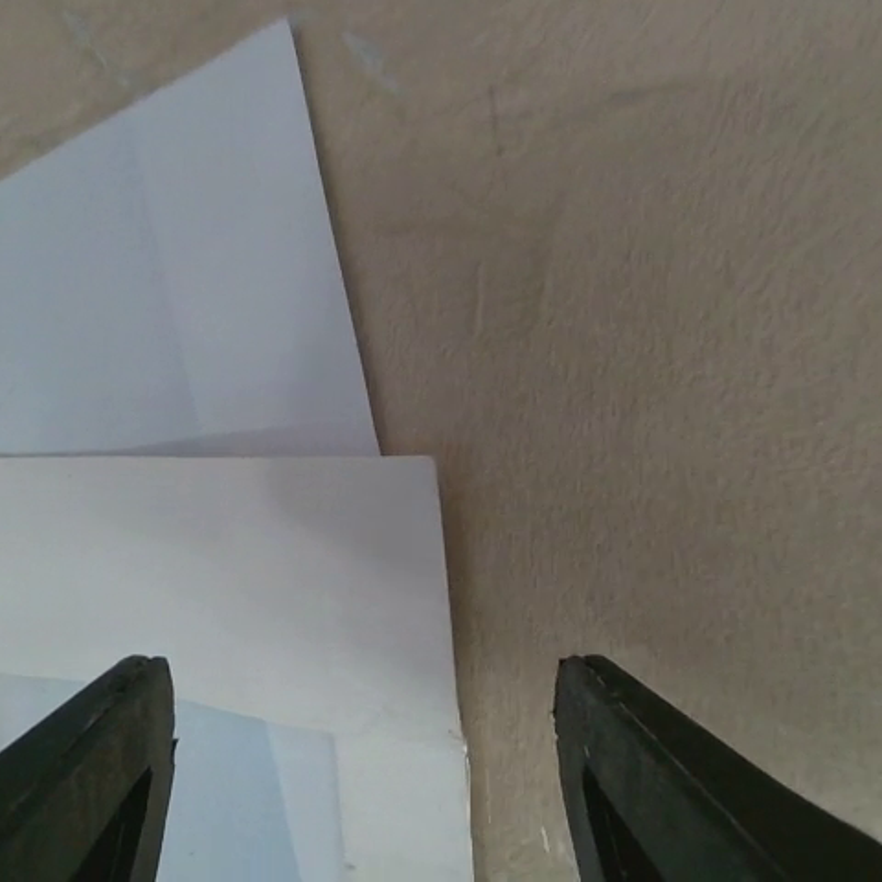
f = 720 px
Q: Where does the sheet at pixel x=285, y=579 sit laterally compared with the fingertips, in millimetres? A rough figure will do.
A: 14 millimetres to the left
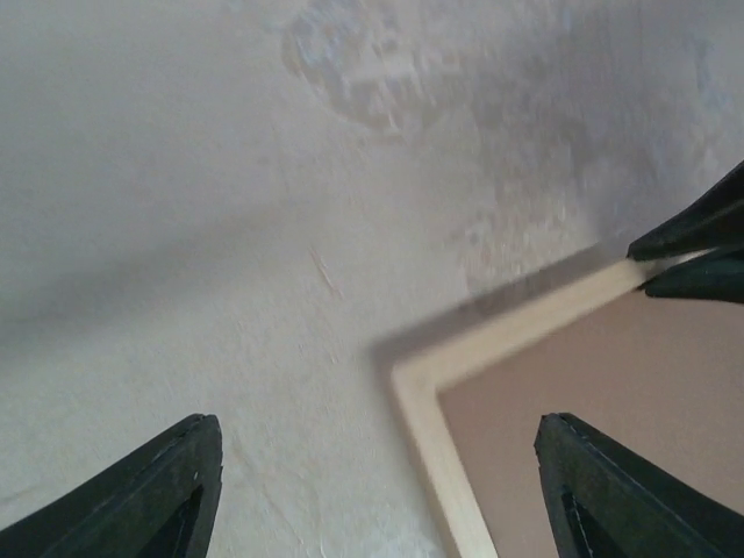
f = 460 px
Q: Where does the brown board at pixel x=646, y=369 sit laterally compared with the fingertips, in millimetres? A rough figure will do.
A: 144 millimetres to the right
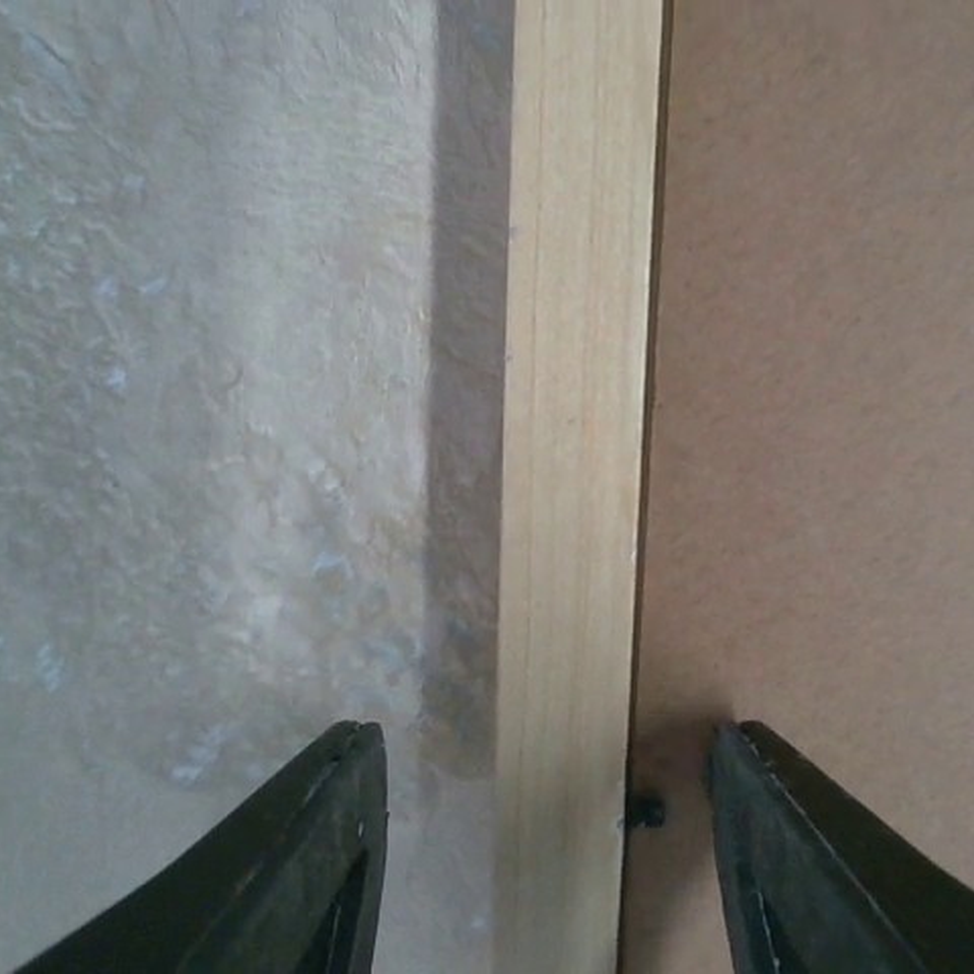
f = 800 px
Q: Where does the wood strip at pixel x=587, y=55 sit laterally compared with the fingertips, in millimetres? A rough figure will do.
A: 4 millimetres to the right
